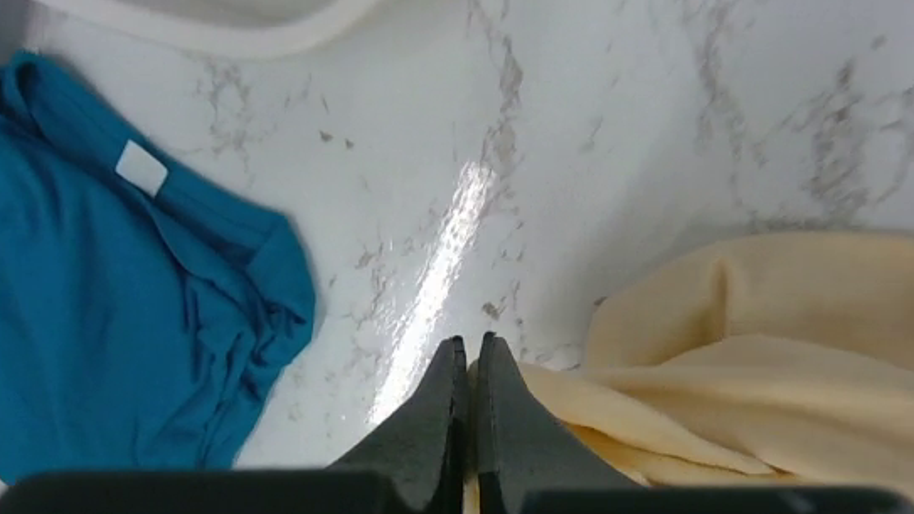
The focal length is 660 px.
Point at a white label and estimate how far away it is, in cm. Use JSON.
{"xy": [138, 167], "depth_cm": 35.5}
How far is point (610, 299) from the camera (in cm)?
33.3
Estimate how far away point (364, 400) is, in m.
0.367
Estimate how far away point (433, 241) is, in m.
0.345
